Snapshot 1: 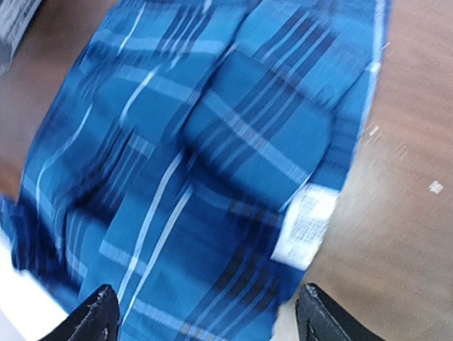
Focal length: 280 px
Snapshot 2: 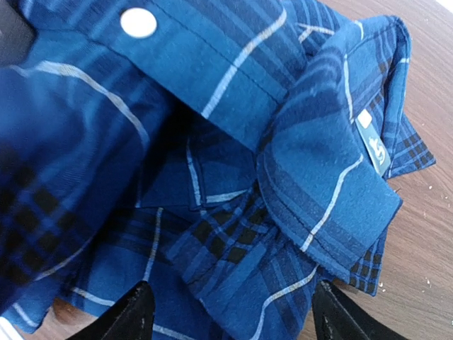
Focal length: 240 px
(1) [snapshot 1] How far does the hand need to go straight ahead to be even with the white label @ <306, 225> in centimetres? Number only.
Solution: 6.8
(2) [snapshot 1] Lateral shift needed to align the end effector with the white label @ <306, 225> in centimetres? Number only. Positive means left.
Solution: -6.2
